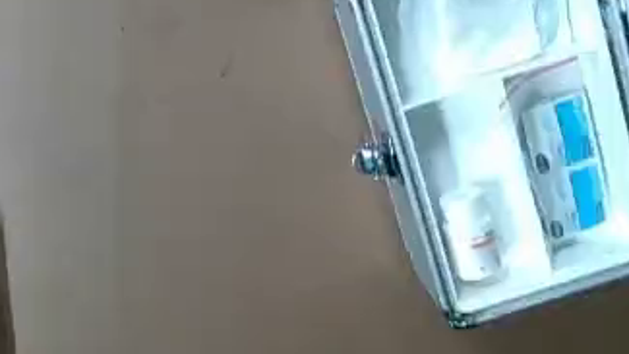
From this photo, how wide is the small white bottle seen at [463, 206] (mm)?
31 mm

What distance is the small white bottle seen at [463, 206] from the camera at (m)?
0.504 m

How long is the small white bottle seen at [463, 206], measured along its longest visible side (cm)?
6.2 cm

